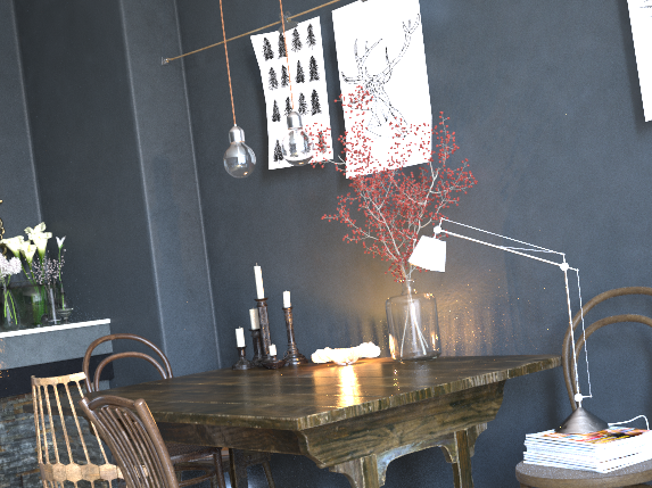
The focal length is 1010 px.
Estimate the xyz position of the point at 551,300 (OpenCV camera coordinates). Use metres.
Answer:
(0.76, 0.19, 3.37)

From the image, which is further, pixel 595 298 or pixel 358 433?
pixel 595 298

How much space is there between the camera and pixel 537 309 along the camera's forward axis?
11.2 ft

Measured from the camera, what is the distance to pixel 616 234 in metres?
3.16

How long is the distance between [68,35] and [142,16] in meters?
0.54

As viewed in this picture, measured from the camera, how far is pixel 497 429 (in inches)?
141

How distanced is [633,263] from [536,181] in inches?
17.8

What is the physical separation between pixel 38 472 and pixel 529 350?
3.05m

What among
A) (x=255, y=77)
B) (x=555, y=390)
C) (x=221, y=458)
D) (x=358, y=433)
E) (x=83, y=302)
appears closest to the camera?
(x=358, y=433)

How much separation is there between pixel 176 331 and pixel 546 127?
7.10 ft

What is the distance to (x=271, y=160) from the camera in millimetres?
4285

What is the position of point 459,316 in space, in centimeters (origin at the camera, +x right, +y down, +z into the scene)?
(49, 27, 369)

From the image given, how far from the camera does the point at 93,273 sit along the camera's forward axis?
16.9 ft

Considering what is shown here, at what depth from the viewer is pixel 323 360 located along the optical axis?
12.0 feet

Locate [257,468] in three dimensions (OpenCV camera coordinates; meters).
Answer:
(-0.32, 1.06, 4.72)

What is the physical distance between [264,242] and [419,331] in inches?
51.1

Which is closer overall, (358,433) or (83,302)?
(358,433)

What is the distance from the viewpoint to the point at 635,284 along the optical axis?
3118 mm

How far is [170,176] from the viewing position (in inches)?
190

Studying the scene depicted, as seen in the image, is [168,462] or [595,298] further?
[595,298]

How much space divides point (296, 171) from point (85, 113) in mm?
1335

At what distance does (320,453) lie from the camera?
2689 millimetres

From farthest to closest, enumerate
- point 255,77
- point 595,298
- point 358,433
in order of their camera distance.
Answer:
point 255,77 > point 595,298 > point 358,433
